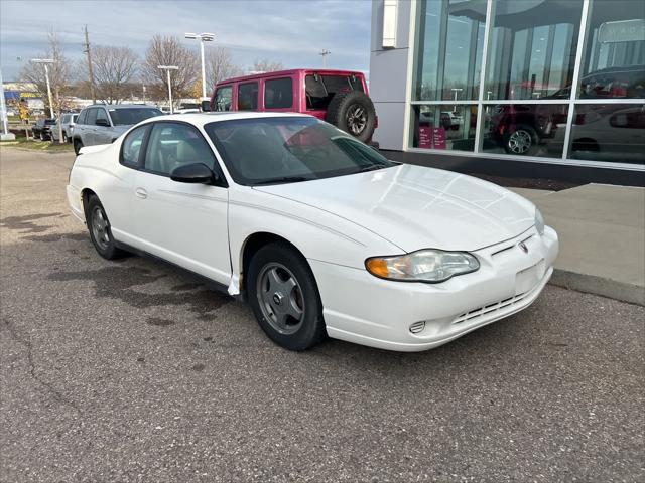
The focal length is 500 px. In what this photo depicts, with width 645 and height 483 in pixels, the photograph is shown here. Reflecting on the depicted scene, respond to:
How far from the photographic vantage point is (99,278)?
16.0ft

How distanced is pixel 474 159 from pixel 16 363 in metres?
9.17

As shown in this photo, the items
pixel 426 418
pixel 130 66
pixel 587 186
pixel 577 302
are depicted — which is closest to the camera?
pixel 426 418

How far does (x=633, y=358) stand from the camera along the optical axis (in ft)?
10.6

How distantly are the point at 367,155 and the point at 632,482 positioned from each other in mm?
3004

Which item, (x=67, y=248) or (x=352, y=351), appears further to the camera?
(x=67, y=248)

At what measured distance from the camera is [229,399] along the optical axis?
9.29 feet

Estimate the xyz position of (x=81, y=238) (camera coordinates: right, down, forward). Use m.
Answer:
(-3.08, -0.03, 6.43)

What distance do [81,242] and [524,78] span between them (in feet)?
27.2

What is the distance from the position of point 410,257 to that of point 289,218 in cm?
82

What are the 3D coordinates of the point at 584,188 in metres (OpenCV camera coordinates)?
(4.25, -0.86, 8.19)

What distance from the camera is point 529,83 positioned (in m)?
9.58

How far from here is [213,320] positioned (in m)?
3.88

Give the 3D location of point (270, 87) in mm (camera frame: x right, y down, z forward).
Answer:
(-936, -2791, 9094)

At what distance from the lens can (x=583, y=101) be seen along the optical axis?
28.9 ft

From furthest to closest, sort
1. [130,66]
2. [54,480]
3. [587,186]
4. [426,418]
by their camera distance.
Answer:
[130,66] → [587,186] → [426,418] → [54,480]

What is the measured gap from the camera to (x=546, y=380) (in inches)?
117

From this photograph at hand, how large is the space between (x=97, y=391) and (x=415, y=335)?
1859 millimetres

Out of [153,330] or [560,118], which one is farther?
[560,118]

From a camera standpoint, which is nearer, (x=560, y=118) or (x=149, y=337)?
(x=149, y=337)

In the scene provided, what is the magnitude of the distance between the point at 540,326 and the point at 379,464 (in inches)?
76.8

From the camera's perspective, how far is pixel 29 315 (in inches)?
158

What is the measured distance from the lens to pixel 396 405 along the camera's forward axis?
9.05 feet
